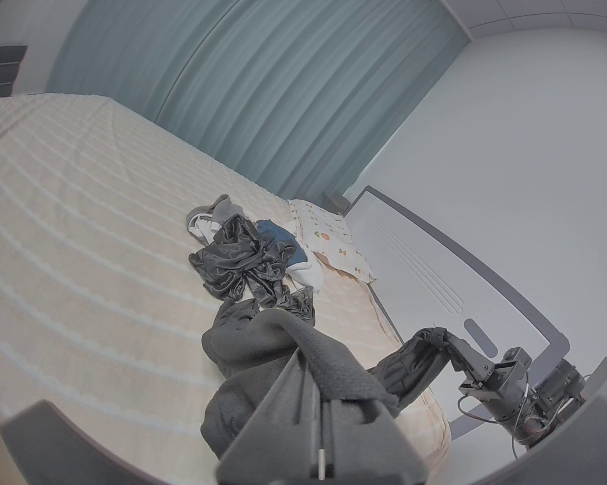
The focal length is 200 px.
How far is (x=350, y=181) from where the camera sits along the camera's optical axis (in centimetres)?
176.8

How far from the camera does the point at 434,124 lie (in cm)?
112.8

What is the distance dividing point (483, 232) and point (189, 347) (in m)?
0.964

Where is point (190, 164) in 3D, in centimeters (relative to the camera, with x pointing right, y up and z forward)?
(-56.7, 38.8, 88.9)

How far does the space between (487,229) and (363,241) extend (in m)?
0.701

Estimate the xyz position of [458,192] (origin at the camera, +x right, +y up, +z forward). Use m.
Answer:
(0.735, 0.245, 0.776)

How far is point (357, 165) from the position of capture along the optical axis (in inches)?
66.74

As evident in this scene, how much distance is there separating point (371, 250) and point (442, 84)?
5.453 ft

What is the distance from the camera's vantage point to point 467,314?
20.57 inches

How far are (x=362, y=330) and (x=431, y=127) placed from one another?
56.48 inches

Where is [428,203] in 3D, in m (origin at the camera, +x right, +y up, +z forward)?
(0.644, 0.206, 0.905)

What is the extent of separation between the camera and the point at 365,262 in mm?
1041

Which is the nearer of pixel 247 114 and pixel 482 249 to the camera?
pixel 482 249

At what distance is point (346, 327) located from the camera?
607 millimetres

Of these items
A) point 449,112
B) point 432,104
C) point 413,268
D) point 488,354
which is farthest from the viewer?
point 432,104

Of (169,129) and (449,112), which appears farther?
(169,129)

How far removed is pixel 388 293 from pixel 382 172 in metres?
0.993

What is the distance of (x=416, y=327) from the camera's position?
0.664m

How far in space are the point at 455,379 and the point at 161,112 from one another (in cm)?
230.9

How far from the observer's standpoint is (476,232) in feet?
2.039

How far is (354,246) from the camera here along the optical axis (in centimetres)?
109.8

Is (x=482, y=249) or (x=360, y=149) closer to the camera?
(x=482, y=249)

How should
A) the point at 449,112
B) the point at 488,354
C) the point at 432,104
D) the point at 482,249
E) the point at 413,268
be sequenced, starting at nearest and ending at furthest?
the point at 488,354 < the point at 482,249 < the point at 413,268 < the point at 449,112 < the point at 432,104
